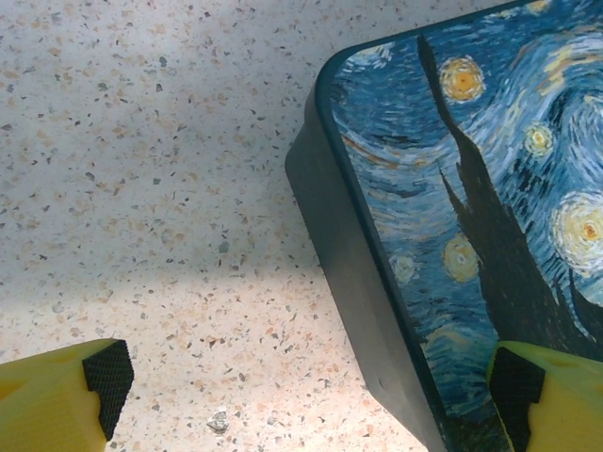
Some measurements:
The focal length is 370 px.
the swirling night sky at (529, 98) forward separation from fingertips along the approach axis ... 3.8 cm.
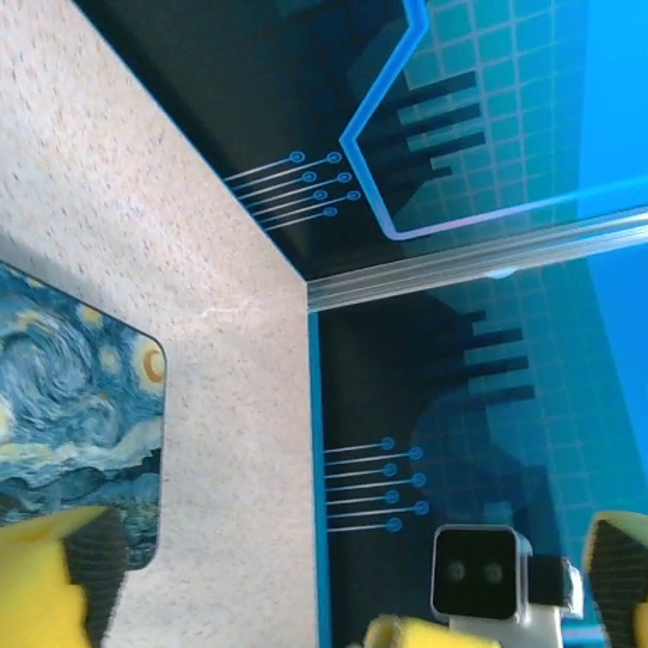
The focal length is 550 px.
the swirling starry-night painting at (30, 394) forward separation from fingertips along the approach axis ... 12.8 cm.
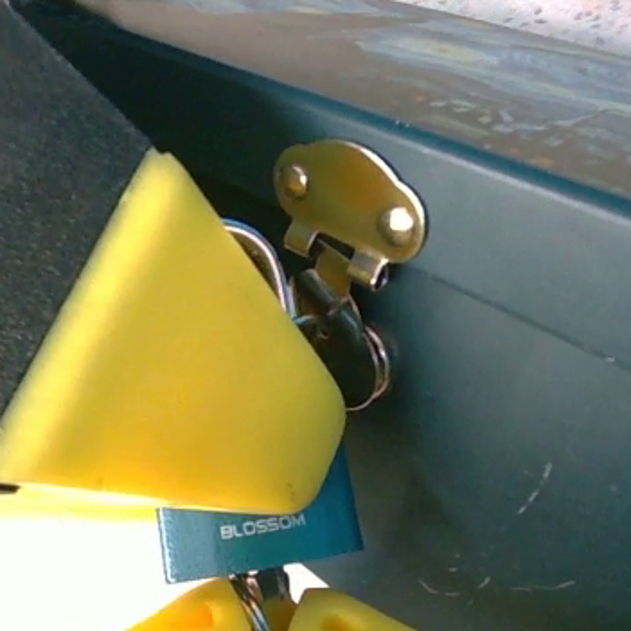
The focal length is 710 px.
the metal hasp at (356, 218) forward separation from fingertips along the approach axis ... 2.1 cm.
